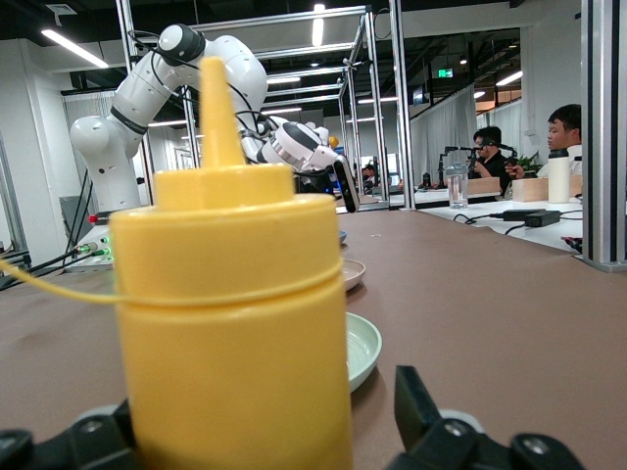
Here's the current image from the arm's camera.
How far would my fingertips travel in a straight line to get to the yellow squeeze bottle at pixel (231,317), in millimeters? 86 millimeters.
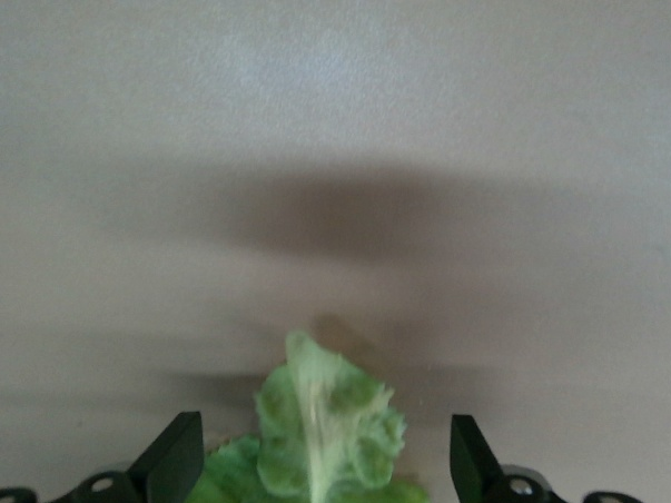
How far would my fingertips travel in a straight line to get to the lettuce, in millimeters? 21 millimeters.
